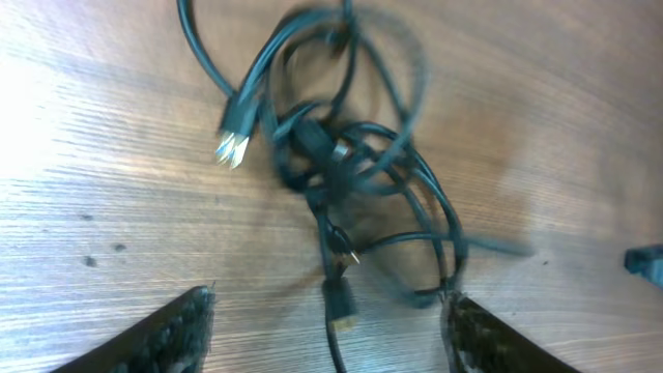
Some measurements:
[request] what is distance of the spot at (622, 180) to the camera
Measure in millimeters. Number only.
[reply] 400
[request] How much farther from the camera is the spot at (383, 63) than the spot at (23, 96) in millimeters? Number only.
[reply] 87
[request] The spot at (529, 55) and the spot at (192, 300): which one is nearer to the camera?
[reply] spot at (192, 300)
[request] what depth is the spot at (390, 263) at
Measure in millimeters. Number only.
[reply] 252
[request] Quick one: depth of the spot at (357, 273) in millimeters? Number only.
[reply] 239
